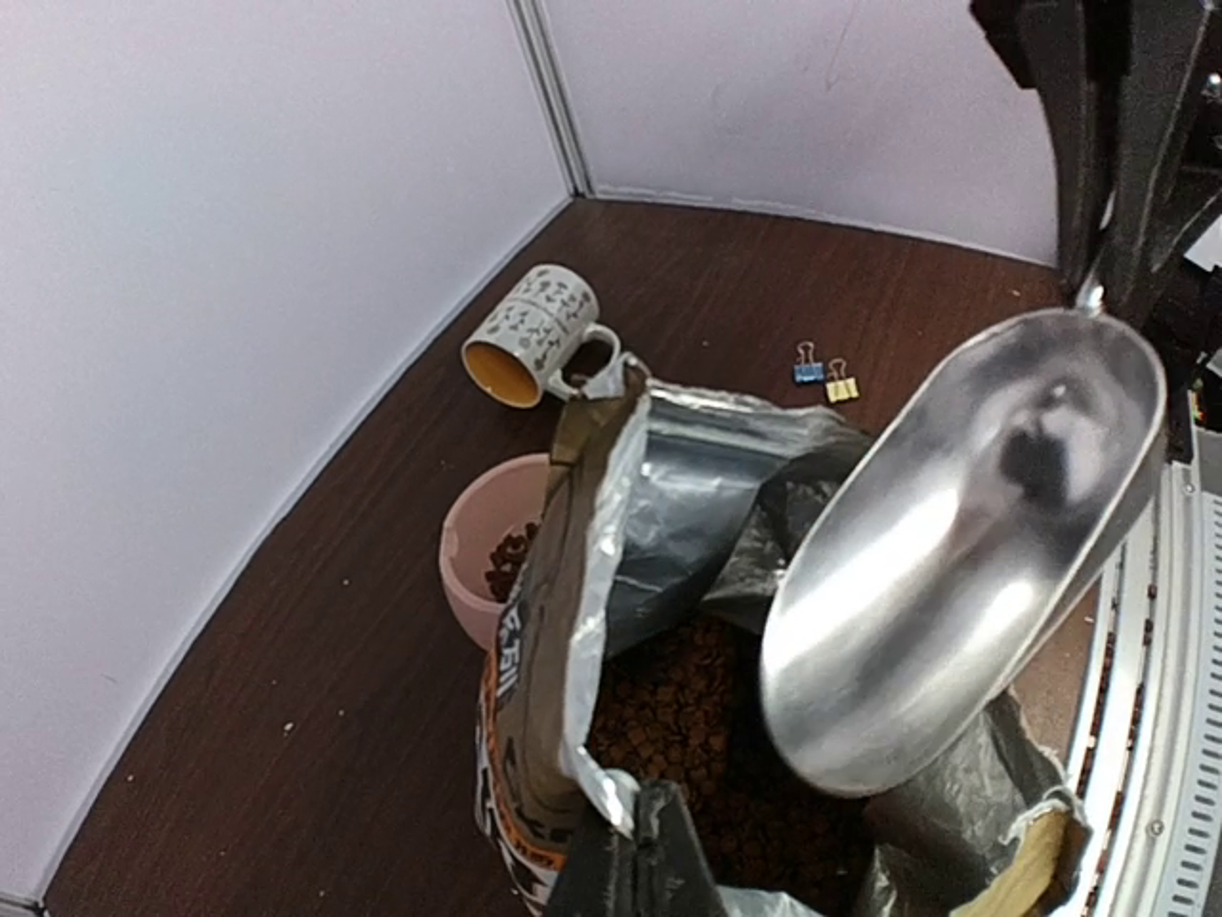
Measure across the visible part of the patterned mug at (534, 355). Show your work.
Real span ≈ 13.6 cm
Edge pixels: (494, 396), (594, 296)
Apparent span = √((594 - 494)² + (396 - 296)²) = 141 px
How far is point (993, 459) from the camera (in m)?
0.122
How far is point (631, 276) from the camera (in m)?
0.706
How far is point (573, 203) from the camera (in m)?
0.851
